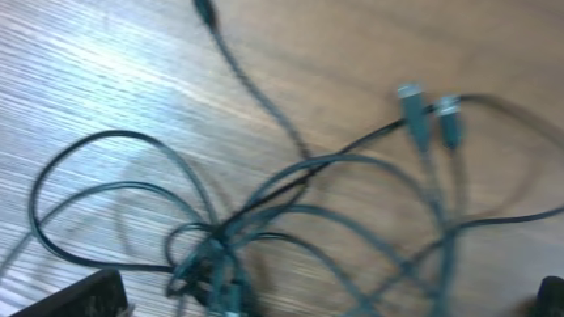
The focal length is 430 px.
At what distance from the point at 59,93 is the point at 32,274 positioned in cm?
10.5

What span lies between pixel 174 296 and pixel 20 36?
0.183 m

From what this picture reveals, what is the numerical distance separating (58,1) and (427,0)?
0.790ft

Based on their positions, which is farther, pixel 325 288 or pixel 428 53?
pixel 428 53

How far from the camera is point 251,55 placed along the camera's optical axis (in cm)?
27.7

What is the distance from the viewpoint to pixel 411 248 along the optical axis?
0.854 ft

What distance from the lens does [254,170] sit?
0.266 meters

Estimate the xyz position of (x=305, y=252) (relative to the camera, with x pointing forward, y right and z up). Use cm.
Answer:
(25.9, 1.5, -5.7)

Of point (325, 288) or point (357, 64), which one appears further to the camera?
point (357, 64)

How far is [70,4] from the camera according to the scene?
0.279 metres

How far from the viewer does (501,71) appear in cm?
27.8

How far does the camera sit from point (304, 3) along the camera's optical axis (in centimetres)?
28.2

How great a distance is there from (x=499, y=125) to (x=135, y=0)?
0.253 metres

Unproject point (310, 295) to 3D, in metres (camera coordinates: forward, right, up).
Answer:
(0.256, 0.018, -0.082)

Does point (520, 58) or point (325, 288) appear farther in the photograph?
point (520, 58)

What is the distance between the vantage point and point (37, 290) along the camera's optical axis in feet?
0.836

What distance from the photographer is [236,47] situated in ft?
0.909

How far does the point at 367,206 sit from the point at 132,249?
0.141 meters

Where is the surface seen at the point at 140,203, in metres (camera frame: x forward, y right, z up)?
(0.262, -0.082, -0.026)

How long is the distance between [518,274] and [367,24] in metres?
0.193

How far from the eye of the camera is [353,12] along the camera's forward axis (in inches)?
11.11
